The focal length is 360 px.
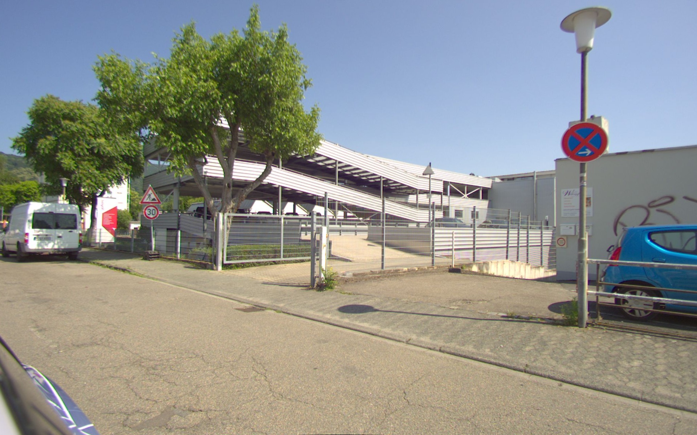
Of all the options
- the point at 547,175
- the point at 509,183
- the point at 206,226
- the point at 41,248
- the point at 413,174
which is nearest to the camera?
the point at 41,248

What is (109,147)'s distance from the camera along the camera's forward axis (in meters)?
29.7

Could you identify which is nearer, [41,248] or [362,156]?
[41,248]

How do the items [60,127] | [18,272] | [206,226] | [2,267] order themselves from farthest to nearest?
[60,127] > [206,226] > [2,267] > [18,272]

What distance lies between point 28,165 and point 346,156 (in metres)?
26.6

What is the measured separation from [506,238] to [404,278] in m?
6.95

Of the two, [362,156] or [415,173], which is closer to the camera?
[362,156]

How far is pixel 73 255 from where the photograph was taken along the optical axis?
15524 mm

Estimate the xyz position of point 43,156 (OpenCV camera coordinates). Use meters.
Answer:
(-22.42, -4.35, 27.13)

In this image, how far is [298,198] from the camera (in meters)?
27.9

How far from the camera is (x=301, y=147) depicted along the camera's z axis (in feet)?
54.7

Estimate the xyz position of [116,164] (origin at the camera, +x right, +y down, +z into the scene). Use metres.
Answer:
(-19.34, -4.27, 30.87)

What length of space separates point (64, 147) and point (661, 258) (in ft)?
112

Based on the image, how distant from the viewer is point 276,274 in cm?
1156

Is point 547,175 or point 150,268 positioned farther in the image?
point 547,175

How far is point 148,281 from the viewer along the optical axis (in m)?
10.2

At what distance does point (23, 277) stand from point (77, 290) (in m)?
3.60

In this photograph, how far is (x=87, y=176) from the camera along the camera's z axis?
2843cm

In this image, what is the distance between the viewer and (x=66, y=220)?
593 inches

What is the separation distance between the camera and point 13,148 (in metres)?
27.6

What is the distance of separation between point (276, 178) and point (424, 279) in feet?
53.3

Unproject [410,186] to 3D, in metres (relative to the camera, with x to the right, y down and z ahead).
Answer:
(6.28, -2.68, 33.55)

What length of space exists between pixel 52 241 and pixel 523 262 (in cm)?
1978
